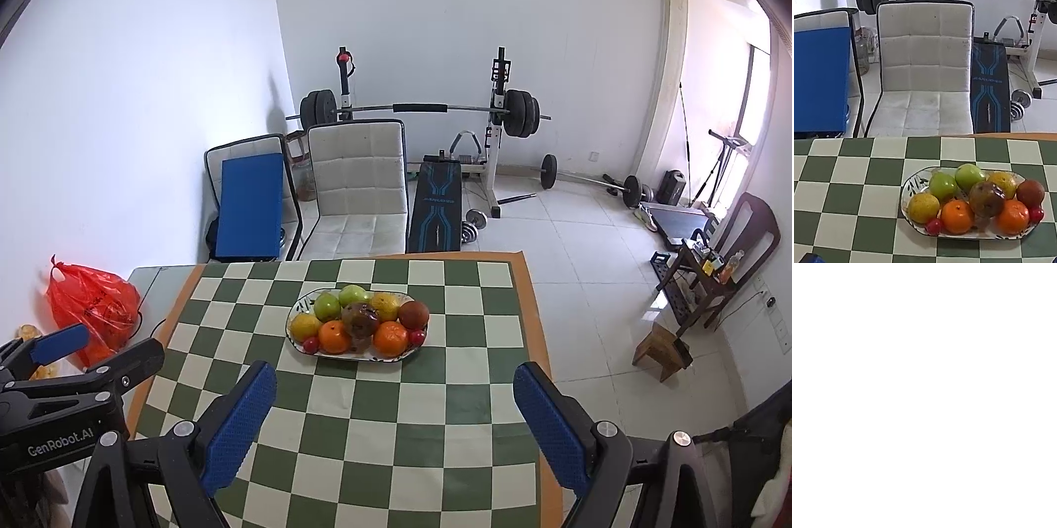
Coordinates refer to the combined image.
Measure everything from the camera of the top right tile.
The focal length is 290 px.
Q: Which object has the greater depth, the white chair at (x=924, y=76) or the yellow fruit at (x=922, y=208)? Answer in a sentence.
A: From the camera's viewpoint, the farther of the white chair at (x=924, y=76) and the yellow fruit at (x=922, y=208) is the white chair.
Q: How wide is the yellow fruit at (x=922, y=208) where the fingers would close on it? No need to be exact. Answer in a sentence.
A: The estimated width of the yellow fruit at (x=922, y=208) is 56 mm.
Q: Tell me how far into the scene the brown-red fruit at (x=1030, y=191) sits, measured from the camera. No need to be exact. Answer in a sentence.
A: The depth of the brown-red fruit at (x=1030, y=191) is 523 mm.
